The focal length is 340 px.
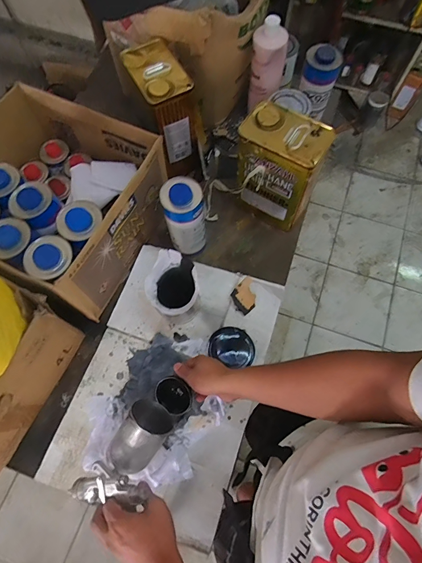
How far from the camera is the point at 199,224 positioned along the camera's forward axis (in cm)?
71.6

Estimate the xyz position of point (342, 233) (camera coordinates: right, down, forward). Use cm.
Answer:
(62.9, -23.0, 160.7)

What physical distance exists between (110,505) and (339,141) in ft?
6.087

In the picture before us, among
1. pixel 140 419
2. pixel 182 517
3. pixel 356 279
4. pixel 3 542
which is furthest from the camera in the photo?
pixel 356 279

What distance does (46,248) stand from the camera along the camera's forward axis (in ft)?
1.915

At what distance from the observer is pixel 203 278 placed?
775 mm

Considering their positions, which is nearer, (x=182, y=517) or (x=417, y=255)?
(x=182, y=517)

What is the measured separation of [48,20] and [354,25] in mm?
1586

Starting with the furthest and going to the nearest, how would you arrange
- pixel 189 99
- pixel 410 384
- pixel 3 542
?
pixel 3 542, pixel 189 99, pixel 410 384

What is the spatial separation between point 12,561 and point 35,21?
2.407 meters

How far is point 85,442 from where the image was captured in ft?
2.185

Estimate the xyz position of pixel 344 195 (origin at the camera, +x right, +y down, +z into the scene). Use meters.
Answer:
(0.665, -0.427, 1.677)

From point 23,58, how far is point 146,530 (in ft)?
7.667

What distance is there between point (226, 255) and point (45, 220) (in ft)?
1.309

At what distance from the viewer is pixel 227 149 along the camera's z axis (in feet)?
2.991

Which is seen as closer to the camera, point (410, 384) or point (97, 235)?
point (410, 384)

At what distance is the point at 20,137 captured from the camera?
2.585 ft

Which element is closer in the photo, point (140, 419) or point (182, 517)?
point (140, 419)

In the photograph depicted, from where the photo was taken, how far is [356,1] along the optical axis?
1487mm

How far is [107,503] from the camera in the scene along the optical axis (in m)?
0.500

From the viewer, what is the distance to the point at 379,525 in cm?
27.5

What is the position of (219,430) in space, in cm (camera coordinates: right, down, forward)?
(1.6, 29.4, 66.3)

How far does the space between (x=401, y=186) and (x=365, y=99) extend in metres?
0.475
